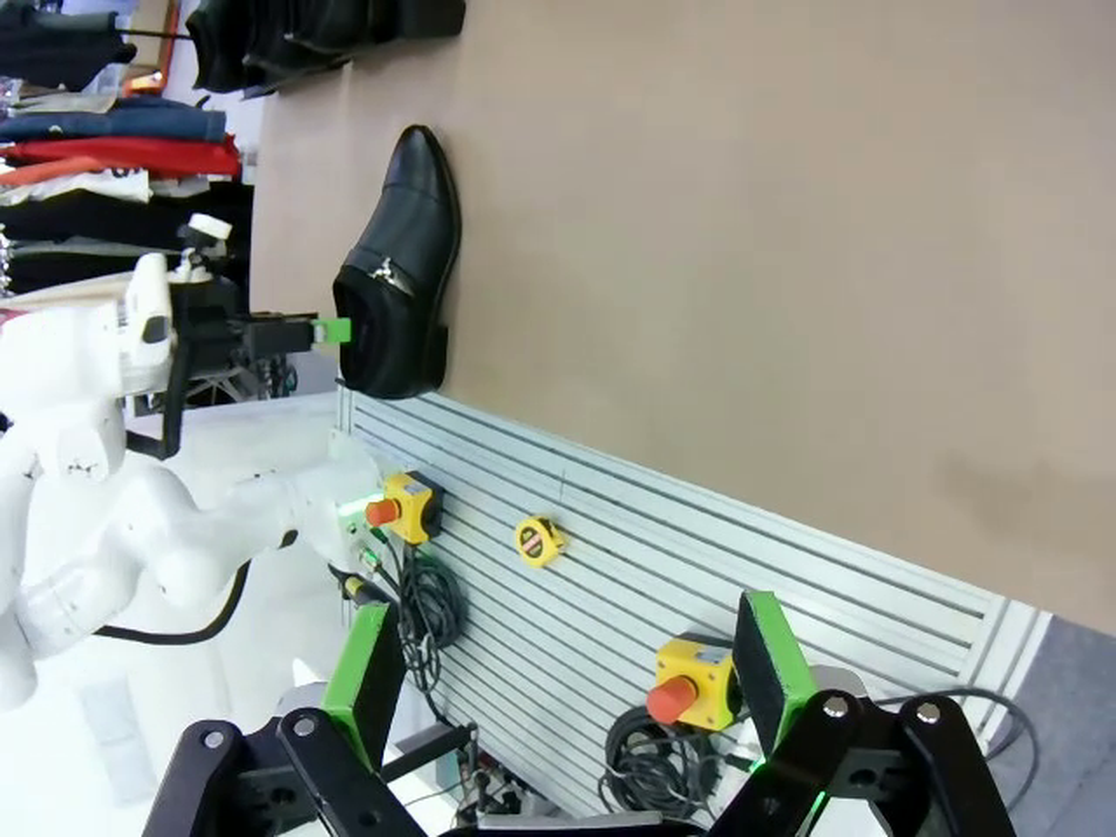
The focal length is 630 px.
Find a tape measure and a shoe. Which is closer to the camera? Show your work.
Tape measure: pixel (541, 541), depth ≈ 74.4 cm
Shoe: pixel (389, 286), depth ≈ 55.6 cm
Depths: 55.6 < 74.4
Answer: shoe
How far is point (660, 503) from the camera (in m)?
0.647
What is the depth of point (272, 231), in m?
0.868
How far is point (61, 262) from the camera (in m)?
1.288
